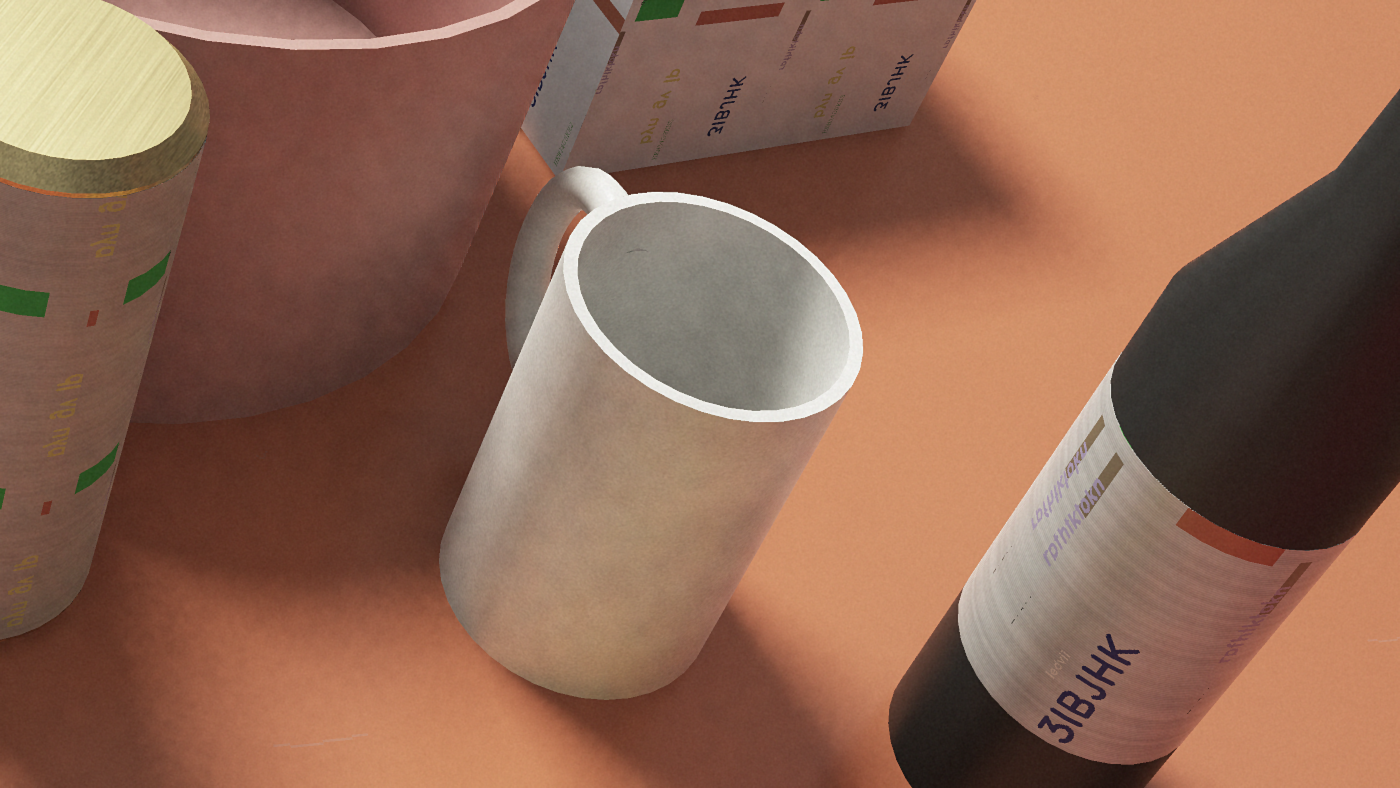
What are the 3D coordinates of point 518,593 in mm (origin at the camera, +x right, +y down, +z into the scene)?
(-39, 43, 509)

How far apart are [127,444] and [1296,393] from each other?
258 millimetres

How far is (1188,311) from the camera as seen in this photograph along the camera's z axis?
0.455 m

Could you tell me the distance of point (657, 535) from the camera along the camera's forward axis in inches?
19.14

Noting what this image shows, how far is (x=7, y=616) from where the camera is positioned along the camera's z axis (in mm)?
471

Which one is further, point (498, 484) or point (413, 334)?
point (413, 334)

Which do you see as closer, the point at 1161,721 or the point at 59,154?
the point at 59,154

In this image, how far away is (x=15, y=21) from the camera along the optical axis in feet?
1.340

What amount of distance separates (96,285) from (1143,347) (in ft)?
0.664

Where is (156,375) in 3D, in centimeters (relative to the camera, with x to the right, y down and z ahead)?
(-12.2, -0.4, 52.3)

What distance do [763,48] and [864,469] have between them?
0.411 feet

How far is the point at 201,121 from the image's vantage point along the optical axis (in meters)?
0.411

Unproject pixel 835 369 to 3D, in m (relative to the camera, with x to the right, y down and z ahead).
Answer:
(0.029, -0.005, 0.496)

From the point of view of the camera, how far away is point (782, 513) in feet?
1.927

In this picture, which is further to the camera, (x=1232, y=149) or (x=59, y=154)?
(x=1232, y=149)

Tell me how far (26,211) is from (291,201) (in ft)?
0.351

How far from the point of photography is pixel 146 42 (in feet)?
1.367

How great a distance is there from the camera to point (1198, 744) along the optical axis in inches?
22.94

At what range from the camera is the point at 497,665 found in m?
0.522

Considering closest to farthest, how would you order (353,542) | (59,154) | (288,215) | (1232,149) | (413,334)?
(59,154)
(288,215)
(353,542)
(413,334)
(1232,149)

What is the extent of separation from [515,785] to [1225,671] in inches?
6.01

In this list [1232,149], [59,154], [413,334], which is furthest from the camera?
[1232,149]

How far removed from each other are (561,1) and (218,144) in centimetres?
8.7
